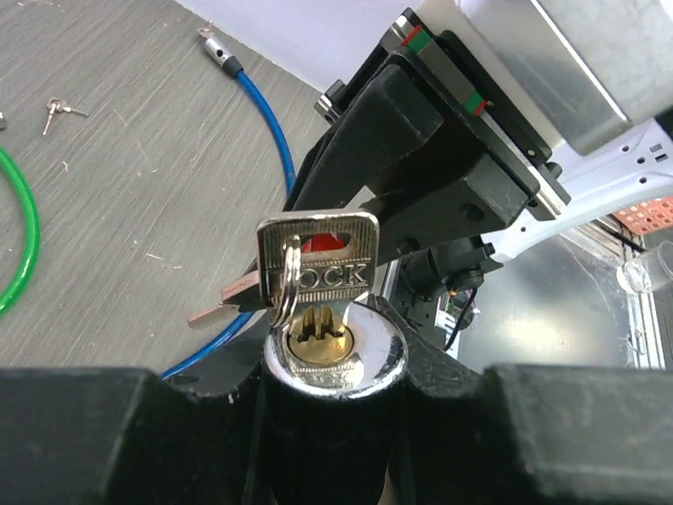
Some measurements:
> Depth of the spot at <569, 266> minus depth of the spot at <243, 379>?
~0.692 metres
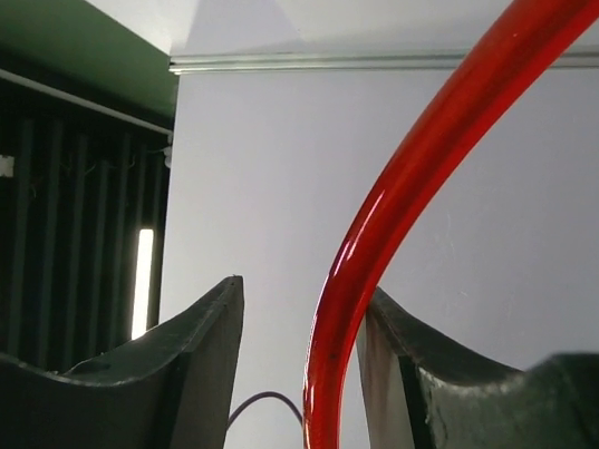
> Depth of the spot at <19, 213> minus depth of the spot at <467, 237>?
~1.121 metres
